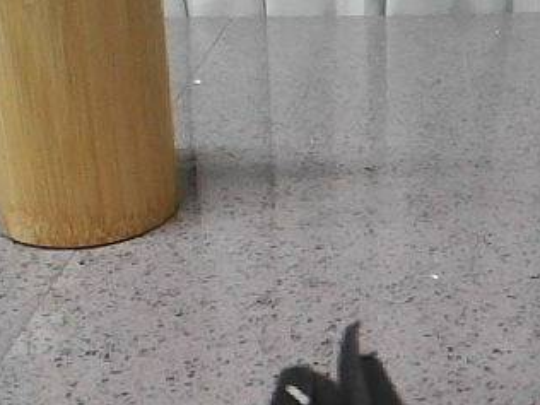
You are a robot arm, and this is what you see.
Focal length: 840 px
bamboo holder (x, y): (65, 72)
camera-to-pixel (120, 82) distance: 34 centimetres
